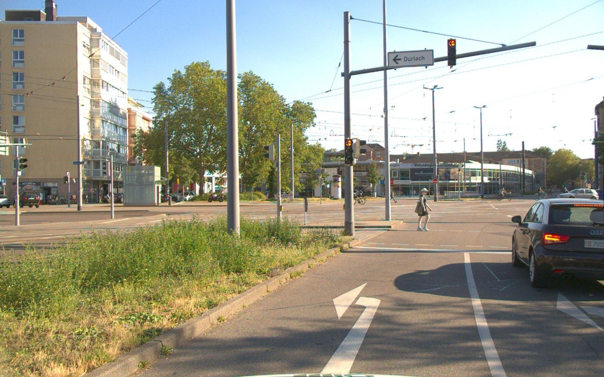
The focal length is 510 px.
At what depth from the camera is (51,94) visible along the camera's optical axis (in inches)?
2605

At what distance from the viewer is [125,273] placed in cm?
814

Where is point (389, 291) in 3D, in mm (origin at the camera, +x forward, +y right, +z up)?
(7658, 1242, -1527)

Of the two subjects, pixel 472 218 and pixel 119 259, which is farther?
pixel 472 218

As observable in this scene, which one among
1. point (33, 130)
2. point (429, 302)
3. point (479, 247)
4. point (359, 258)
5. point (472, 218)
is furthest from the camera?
point (33, 130)

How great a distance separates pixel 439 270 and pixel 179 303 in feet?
17.5

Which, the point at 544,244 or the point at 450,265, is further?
the point at 450,265

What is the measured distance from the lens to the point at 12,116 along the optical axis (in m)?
66.2

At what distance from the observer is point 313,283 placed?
8.29 m

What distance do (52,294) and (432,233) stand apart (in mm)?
14257

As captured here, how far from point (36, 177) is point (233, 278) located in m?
67.6

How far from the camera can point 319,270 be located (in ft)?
31.2

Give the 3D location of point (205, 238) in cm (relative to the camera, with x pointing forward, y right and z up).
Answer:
(1014, -202, -102)

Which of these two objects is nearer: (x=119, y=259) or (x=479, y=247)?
(x=119, y=259)

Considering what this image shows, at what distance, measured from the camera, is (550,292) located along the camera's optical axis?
25.6 ft

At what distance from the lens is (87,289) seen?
285 inches

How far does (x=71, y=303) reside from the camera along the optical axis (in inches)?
246

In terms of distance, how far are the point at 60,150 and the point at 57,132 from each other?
2333 millimetres

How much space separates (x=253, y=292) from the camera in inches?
270

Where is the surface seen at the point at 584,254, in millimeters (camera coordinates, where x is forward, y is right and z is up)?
(7678, 4202, -998)

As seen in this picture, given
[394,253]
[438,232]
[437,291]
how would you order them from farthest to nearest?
[438,232]
[394,253]
[437,291]

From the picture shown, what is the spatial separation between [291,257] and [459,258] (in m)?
4.16

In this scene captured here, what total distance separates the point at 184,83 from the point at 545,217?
7110cm
